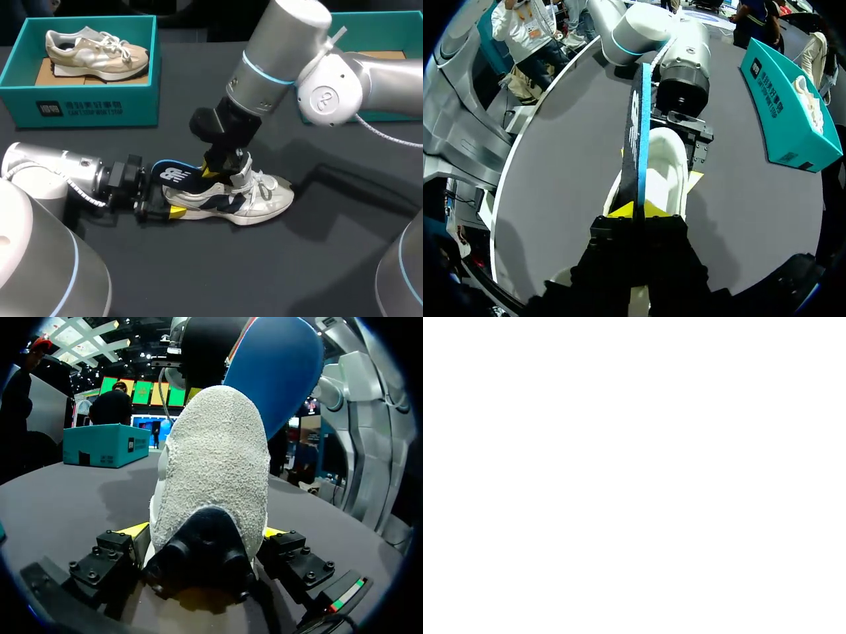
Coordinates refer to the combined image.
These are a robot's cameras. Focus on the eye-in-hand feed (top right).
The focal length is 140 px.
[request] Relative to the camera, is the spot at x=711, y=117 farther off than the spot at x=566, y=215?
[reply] Yep
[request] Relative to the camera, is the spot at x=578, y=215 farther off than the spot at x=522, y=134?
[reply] Nope
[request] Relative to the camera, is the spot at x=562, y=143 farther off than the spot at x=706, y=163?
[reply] Yep
